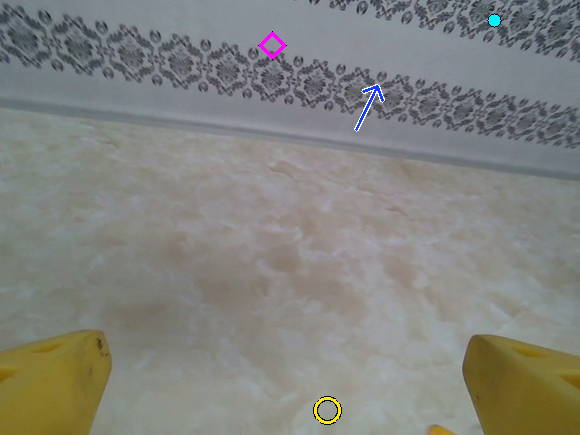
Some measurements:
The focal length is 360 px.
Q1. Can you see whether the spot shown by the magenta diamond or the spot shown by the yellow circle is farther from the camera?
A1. spot shown by the magenta diamond

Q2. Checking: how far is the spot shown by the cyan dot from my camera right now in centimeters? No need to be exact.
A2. 45

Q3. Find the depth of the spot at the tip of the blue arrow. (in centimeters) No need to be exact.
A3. 51

